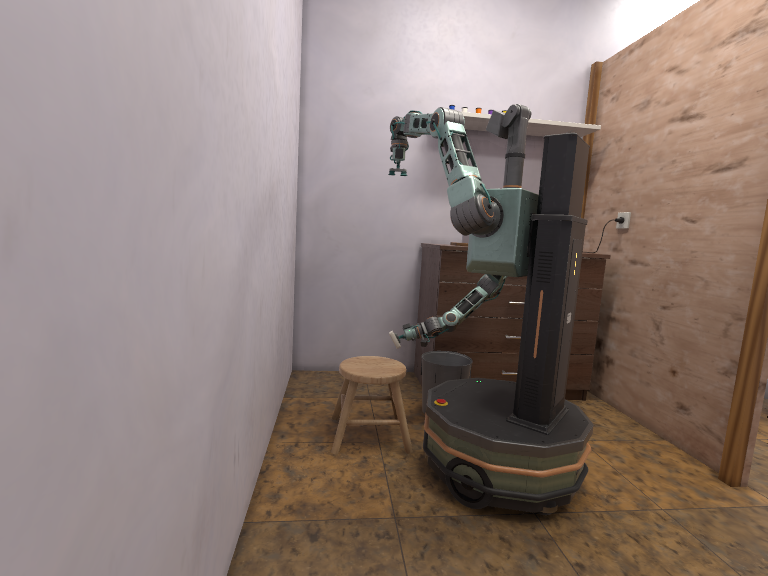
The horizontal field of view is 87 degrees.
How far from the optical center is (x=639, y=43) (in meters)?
2.044

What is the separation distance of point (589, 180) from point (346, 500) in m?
2.202

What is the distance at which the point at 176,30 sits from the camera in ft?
1.788

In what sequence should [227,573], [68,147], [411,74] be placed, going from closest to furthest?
[68,147] → [227,573] → [411,74]

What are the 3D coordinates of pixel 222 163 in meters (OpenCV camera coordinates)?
(-0.317, -0.244, 0.787)

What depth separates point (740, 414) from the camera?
1.428 metres

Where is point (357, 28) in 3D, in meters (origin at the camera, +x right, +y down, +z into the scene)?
(-0.145, -1.417, 2.191)

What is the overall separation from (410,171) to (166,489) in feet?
6.738

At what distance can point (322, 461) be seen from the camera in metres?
1.465

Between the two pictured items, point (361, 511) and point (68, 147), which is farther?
point (361, 511)

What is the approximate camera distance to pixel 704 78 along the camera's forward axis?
1669mm

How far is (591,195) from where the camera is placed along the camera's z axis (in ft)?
7.806

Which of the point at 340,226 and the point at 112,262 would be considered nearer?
the point at 112,262

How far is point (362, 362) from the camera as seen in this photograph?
5.533ft

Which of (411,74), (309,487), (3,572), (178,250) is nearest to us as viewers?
(3,572)

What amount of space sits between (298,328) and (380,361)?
2.711ft

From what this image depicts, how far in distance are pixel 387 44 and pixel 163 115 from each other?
206.5 cm

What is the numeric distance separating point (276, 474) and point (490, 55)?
2381 millimetres

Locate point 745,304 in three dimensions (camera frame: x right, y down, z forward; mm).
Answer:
(1320, 60, 1466)

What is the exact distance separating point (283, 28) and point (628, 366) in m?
2.179

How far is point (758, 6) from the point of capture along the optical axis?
1.463 metres

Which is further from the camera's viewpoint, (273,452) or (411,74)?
(411,74)

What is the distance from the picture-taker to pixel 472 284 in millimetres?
2003
